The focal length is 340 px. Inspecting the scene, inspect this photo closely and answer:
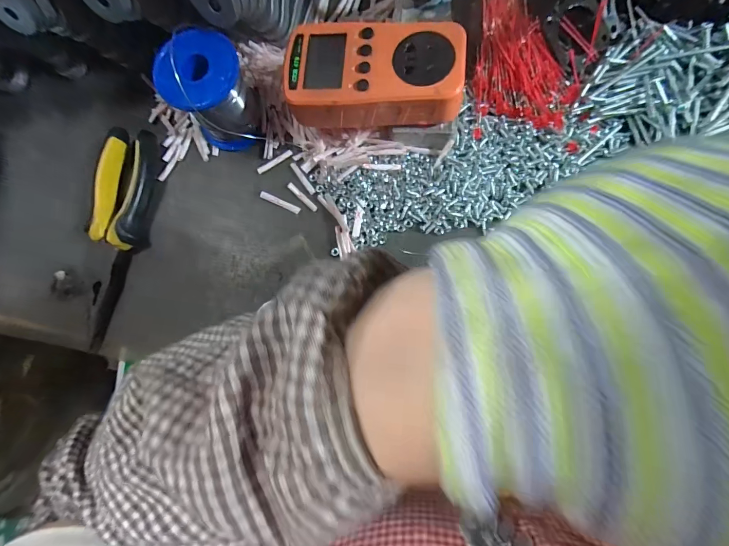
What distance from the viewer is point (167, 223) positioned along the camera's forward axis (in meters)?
0.288

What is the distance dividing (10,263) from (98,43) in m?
0.217

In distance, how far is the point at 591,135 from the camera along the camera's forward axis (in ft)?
0.880

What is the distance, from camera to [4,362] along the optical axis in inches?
27.90

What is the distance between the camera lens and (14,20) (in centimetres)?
23.3

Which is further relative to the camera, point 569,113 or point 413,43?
point 569,113

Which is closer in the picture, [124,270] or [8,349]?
[124,270]

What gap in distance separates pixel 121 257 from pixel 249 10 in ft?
0.707

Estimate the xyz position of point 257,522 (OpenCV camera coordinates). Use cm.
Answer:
(-2.8, 6.6, 8.9)

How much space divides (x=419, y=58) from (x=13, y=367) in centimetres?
101.2

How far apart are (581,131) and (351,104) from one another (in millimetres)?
184

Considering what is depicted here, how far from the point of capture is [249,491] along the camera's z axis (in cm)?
8.9

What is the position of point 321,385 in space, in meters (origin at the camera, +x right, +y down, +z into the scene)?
(-0.010, 0.026, 0.077)

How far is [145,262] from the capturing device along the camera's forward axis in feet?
0.951

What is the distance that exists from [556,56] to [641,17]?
8.1 centimetres

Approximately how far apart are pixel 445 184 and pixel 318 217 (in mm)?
107

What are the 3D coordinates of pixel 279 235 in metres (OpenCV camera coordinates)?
(-0.072, -0.032, 0.284)

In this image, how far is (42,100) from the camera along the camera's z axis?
328 millimetres

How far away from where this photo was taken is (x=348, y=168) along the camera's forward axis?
274 mm

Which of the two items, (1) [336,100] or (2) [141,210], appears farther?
(2) [141,210]

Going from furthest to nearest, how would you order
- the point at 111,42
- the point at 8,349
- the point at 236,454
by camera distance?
1. the point at 8,349
2. the point at 111,42
3. the point at 236,454

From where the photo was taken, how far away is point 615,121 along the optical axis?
269mm

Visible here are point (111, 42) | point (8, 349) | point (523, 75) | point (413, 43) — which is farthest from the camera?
point (8, 349)
